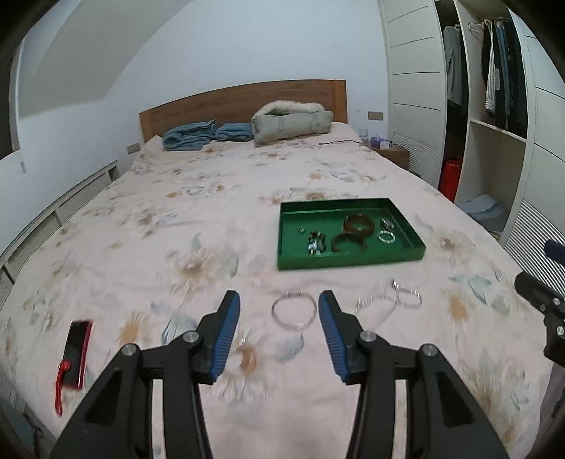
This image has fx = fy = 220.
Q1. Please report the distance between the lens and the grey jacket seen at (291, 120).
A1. I'd say 125.4 cm.

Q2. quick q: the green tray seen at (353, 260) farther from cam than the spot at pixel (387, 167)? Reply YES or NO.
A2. NO

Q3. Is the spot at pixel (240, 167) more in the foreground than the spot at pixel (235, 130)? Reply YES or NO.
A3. YES

